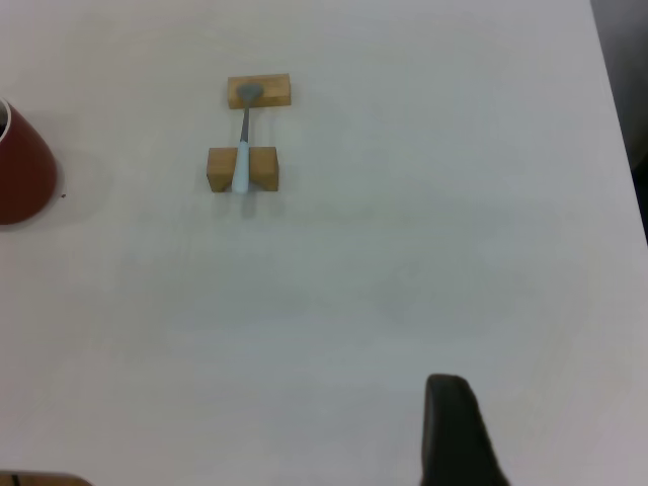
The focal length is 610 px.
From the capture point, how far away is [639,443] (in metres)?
0.48

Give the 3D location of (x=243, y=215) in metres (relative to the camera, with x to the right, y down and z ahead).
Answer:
(-0.071, -0.032, 0.579)

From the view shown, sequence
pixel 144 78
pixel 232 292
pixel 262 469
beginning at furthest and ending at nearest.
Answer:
pixel 144 78 → pixel 232 292 → pixel 262 469

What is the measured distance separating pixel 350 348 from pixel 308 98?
0.914 feet

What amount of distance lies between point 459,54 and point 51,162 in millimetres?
436

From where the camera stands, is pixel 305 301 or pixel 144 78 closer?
pixel 305 301

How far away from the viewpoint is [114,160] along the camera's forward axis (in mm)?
610

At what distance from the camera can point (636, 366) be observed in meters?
0.51

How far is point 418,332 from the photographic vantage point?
522 mm

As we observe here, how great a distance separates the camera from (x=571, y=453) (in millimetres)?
475

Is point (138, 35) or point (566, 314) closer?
point (566, 314)

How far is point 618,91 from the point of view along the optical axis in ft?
3.16

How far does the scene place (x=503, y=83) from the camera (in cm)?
65.8

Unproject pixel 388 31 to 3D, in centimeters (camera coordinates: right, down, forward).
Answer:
(7.8, -24.4, 69.6)

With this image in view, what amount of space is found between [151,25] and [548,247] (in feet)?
1.61

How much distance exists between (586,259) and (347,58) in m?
0.33

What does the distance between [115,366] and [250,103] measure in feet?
0.96

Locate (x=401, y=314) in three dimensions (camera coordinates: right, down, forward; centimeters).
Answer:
(7.1, 5.7, 53.0)

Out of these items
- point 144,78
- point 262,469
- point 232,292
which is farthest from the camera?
point 144,78

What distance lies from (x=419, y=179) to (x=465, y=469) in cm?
52.5

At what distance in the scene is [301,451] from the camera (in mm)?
476

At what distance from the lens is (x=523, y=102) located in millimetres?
644
